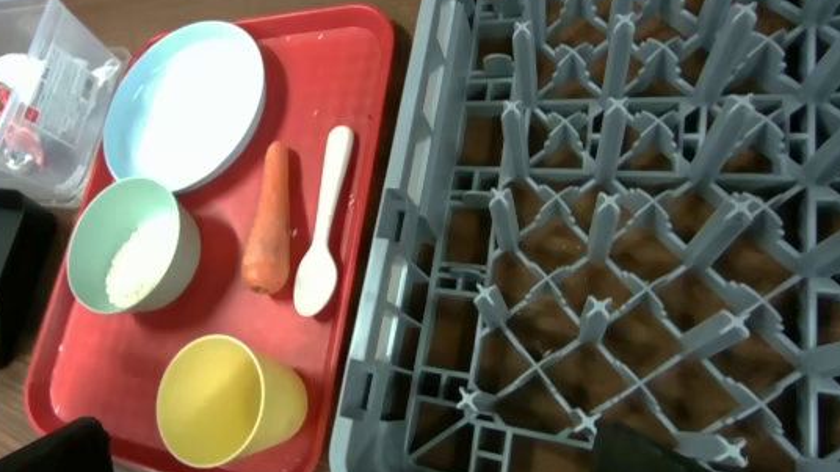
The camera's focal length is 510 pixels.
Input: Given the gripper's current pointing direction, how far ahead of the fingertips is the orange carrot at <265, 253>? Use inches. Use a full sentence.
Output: In the gripper's forward direction, the gap from the tips to the orange carrot at <265, 253> measures 10.6in.
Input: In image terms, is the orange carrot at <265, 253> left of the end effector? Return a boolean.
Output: true
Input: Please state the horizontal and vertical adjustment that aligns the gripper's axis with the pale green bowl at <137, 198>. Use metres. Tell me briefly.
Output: Go 0.188m to the left and 0.066m down.
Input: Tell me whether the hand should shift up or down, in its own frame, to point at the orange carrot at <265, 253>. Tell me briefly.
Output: Shift down.
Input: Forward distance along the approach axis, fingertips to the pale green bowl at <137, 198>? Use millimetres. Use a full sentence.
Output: For the fingertips to be even with the pale green bowl at <137, 198>, the arm must advance 350mm.
